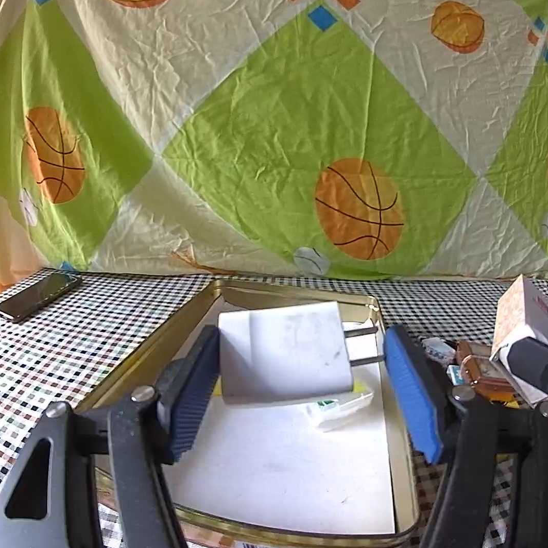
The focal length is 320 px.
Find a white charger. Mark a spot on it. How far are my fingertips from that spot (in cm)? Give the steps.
Where the fingertips would meet: at (302, 332), depth: about 13.1 cm
White charger: at (284, 354), depth: about 10.6 cm
Forward = object depth - fingertip depth = 10.6 - 13.1 = -2.5 cm
Right of the fingertips: about -0.6 cm
Down from the fingertips: about 0.2 cm
Distance = sqrt(forward^2 + right^2 + down^2) = sqrt((-2.5)^2 + (-0.6)^2 + 0.2^2) = 2.6 cm
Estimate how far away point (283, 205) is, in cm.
46.5
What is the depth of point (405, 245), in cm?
51.1
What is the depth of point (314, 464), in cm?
17.3
